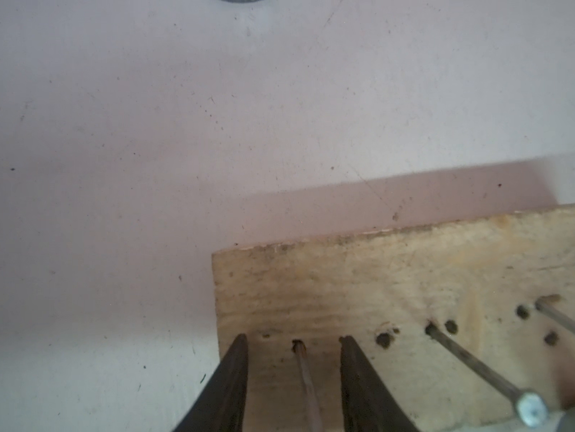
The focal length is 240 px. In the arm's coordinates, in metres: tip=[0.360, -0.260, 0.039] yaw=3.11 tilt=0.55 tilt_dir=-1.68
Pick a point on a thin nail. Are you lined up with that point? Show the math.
Thin nail: pixel (304, 374)
Going straight down, the gripper lands at: (292, 349)
Error right in the picture: about 0.004 m
Error up in the picture: about -0.007 m
Picture right, in the arm's axes = (cos(yaw), sin(yaw)) = (cos(3.11), sin(3.11)) = (-1.000, 0.032)
Picture up, in the arm's axes = (-sin(yaw), cos(yaw)) = (-0.032, -1.000)
Move = error right * picture right + error up * picture up = 0.004 * (-1.000, 0.032) + (-0.007) * (-0.032, -1.000) = (-0.004, 0.007) m
Goal = tip + move = (0.360, -0.260) + (-0.004, 0.007) = (0.356, -0.253) m
Length of the move = sqrt((-0.004)^2 + 0.007^2) = 0.008 m
Lined up (within 0.02 m)? 0.008 < 0.02, so yes
